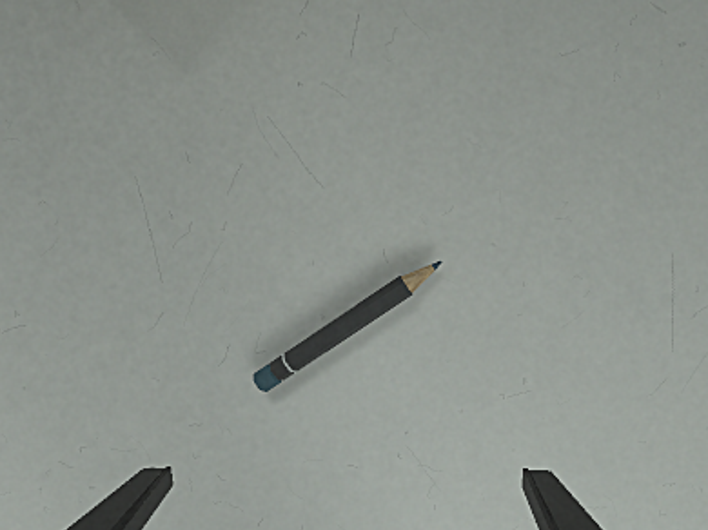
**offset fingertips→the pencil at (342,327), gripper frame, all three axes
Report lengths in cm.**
left by 1.1, up by 0.3 and forward by 10.7

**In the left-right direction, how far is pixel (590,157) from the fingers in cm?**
right by 8.7

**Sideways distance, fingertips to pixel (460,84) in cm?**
right by 3.5

